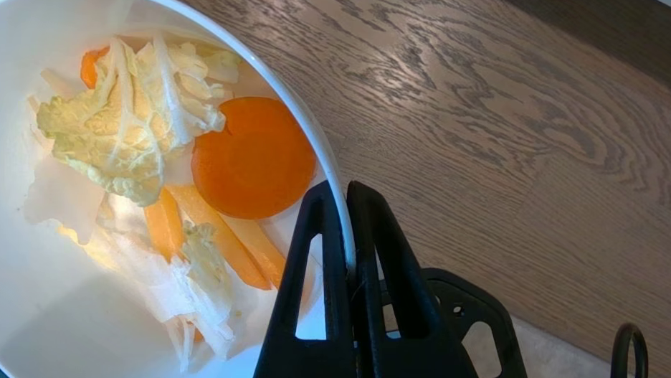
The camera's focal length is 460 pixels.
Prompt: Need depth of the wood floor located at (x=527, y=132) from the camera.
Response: That's 76.2 centimetres.

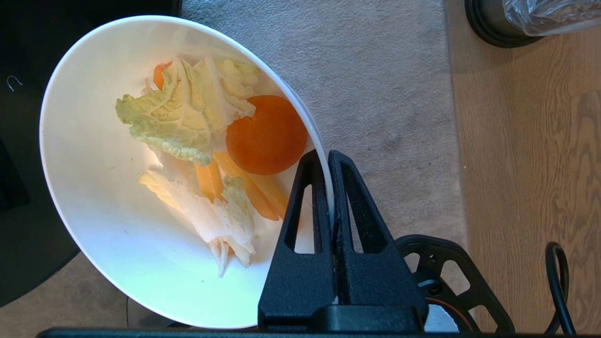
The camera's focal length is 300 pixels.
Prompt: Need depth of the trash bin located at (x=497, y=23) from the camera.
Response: That's 64.6 centimetres.

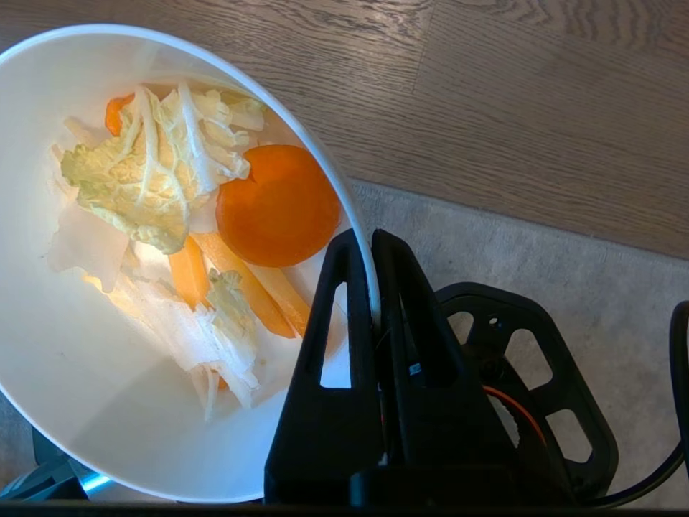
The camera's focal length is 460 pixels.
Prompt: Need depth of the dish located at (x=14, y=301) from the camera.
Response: That's 14.0 centimetres.

